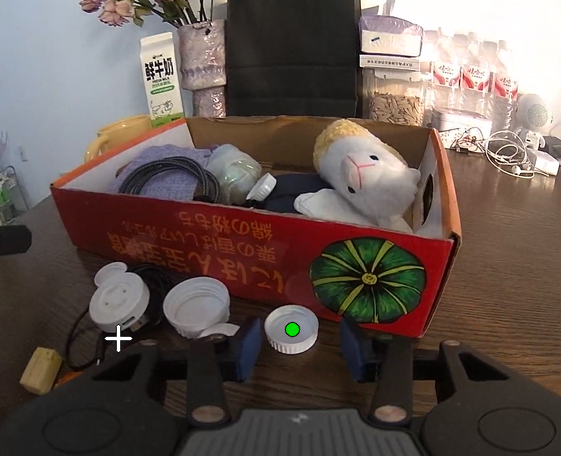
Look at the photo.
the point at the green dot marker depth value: 163mm.
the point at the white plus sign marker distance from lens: 165mm.
